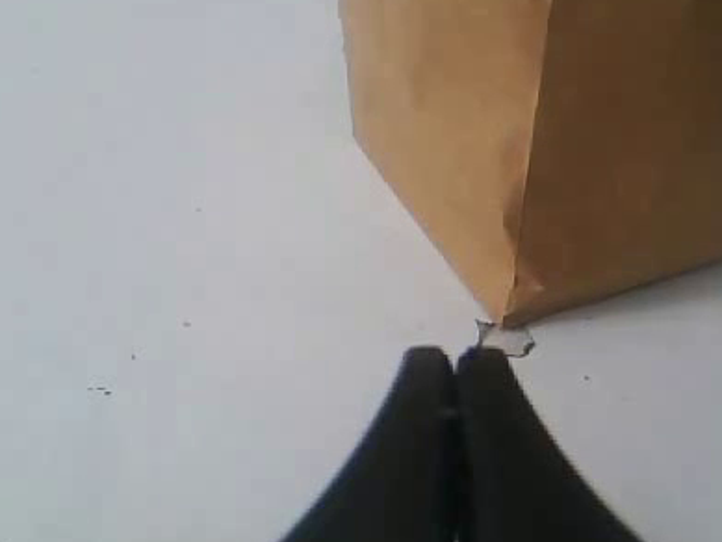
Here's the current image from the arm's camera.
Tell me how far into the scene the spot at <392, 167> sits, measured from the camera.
about 36.9 centimeters
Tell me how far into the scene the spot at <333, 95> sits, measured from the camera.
about 44.9 centimeters
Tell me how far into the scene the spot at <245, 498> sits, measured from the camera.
about 28.2 centimeters
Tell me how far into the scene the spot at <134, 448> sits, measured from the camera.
about 30.1 centimeters
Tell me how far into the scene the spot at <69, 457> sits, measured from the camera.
about 30.1 centimeters
